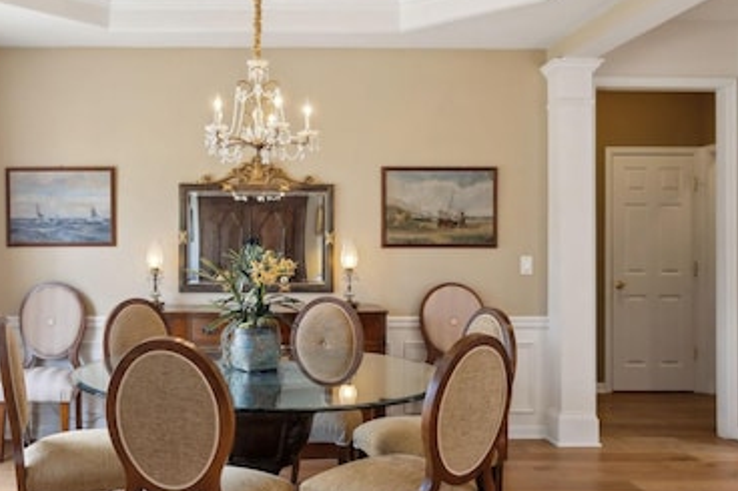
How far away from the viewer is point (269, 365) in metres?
3.27

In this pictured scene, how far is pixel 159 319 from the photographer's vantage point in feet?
13.6

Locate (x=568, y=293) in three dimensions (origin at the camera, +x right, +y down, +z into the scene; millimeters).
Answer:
(1263, 314, 5377)

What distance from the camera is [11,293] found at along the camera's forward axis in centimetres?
501

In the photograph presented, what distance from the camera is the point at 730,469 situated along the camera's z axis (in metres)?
4.82

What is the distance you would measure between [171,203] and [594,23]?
279 centimetres

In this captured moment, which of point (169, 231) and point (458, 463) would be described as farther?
point (169, 231)

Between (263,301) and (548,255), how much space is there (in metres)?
2.79

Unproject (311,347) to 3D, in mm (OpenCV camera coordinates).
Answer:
(-300, 532, 4154)

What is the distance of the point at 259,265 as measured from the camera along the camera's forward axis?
3211 millimetres

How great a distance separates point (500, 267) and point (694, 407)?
2.42 meters

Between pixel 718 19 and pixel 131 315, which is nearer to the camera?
pixel 131 315

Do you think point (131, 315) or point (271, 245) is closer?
point (131, 315)

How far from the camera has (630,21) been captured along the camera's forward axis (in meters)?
4.57

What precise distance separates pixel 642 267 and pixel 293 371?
16.5 feet

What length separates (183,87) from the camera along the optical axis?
17.1 feet

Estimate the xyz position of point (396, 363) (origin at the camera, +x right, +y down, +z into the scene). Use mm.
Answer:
(118, 546, 3736)

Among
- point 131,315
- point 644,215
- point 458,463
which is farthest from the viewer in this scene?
point 644,215

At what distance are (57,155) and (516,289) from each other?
10.4 feet

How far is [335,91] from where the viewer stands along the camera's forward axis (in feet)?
17.7

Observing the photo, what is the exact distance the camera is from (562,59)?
17.6ft

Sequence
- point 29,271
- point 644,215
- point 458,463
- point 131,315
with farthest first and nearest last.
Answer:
point 644,215
point 29,271
point 131,315
point 458,463

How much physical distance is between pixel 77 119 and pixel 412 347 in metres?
2.68
